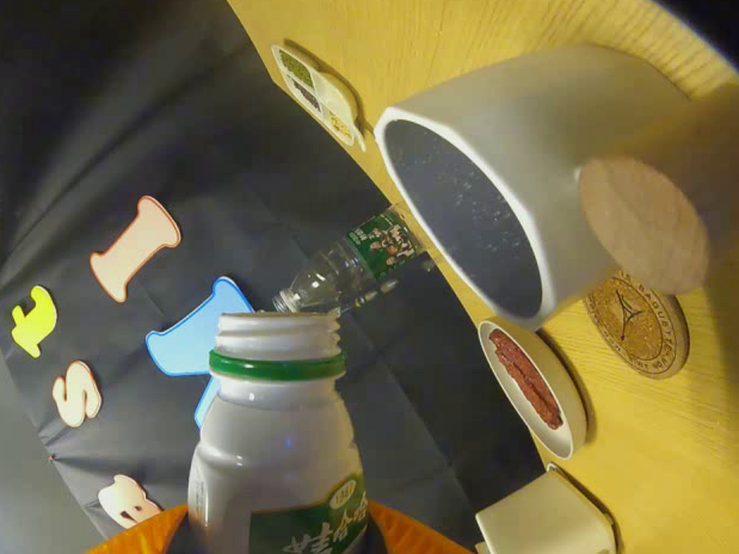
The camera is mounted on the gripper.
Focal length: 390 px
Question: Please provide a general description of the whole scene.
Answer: A white bottle with a green ring and a green label is in the foreground, between the orange fingers of a gripper. Beyond it, a light wooden surface holds a pale pot with a wooden handle, a clear bottle with a green label, a round cork piece and several white dishes. A black backdrop decorated with colourful letter cutouts fills the other side of the view.

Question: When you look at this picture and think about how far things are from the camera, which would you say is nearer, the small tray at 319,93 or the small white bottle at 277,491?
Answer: the small white bottle

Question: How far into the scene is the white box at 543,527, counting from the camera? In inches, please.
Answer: ~14.7in

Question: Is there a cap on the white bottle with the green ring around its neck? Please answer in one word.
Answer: No

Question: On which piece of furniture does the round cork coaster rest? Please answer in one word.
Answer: Table

